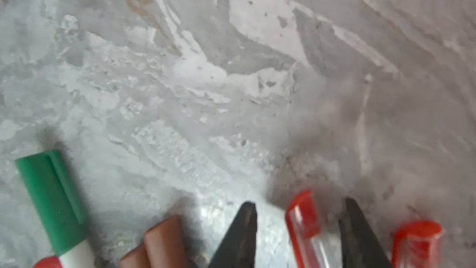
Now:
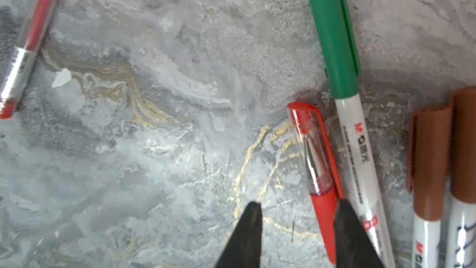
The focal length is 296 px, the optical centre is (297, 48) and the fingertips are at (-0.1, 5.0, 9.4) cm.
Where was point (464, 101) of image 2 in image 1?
[148, 243]
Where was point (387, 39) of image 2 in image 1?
[101, 182]
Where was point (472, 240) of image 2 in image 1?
out of view
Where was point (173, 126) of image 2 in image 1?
out of view
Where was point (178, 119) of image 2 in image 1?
out of view
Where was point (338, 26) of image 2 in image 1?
[48, 187]
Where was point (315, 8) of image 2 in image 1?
[23, 176]
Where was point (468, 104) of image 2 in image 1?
[151, 246]
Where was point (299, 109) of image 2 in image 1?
[43, 267]
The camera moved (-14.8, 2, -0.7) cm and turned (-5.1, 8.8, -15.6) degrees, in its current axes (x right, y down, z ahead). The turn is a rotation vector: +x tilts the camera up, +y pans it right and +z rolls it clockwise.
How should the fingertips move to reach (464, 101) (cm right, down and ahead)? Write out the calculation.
Match in image 1: (148, 243)
Lens distortion: small
With the camera's turn undone = (148, 243) rotated by (5.1, -8.8, 15.6) degrees = (47, 171)
Shift in x = 47 - 464 = -417 px
Pixels from centre = 47 - 297 = -250 px
Depth = (focal length × move right - pixels from centre × move ahead) / shift = (296 × (-14.8) - (-250) × (-0.7)) / (-417) = (-4380.8 - 175) / (-417) = -4555.8 / (-417) = 10.9 cm
Right of the camera ≈ 6.2 cm
Down from the camera ≈ 1.8 cm
Offset = (right, down, depth) - fingertips = (6.2, 1.8, 10.9) - (-0.1, 5.0, 9.4) = (6.3, -3.2, 1.5) cm
Between the fingers? no
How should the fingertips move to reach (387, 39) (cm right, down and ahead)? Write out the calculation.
Match in image 1: (101, 182)
Lens distortion: small
With the camera's turn undone = (101, 182) rotated by (5.1, -8.8, 15.6) degrees = (5, 98)
Shift in x = 5 - 387 = -382 px
Pixels from centre = 5 - 297 = -292 px
Depth = (focal length × move right - pixels from centre × move ahead) / shift = (296 × (-14.8) - (-292) × (-0.7)) / (-382) = (-4380.8 - 204.4) / (-382) = -4585.2 / (-382) = 12.0 cm
Right of the camera = (x - centre x) × depth / focal length = (387 - 297) × 12.0 / 296 = 3.6 cm
Down from the camera = (y - centre y) × depth / focal length = (39 - 48) × 12.0 / 296 = -0.4 cm
Offset = (right, down, depth) - fingertips = (3.6, -0.4, 12.0) - (-0.1, 5.0, 9.4) = (3.7, -5.4, 2.6) cm
Between the fingers? no
